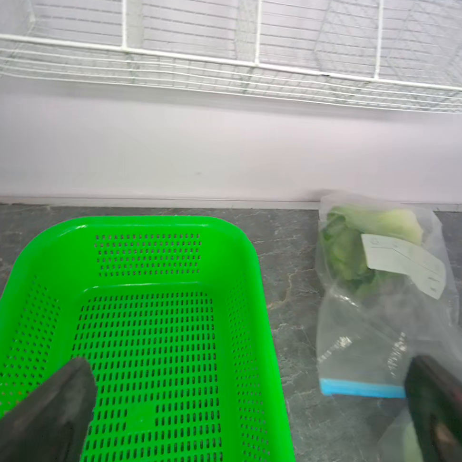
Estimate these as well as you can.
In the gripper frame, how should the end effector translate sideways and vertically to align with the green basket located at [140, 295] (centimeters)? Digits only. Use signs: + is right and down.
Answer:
-14.2, 22.6
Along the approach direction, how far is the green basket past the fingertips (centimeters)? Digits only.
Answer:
27.3
